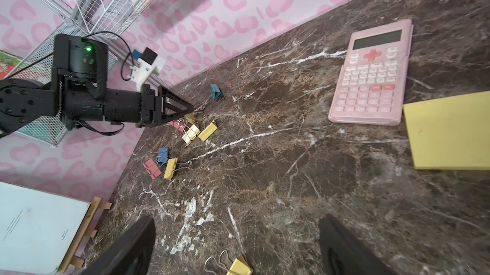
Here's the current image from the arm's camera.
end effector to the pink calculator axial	0.192m.
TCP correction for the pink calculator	0.190m to the right; 0.014m up.
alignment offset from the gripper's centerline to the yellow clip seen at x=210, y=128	0.060m to the left; 0.136m down.
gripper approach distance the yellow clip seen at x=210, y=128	0.343m.
